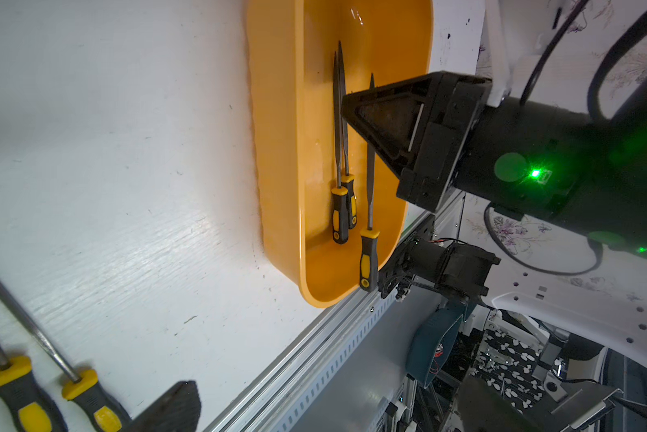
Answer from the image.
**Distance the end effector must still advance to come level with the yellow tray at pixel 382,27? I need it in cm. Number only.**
24.4

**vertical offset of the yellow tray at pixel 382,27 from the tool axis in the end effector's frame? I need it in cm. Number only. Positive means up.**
13.6

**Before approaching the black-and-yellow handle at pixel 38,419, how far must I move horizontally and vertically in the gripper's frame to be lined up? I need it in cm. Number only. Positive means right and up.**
(-16.1, -6.4)

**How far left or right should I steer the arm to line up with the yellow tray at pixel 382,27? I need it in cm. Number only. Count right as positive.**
4.8

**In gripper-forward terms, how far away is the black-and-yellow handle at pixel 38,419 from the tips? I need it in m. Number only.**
0.029

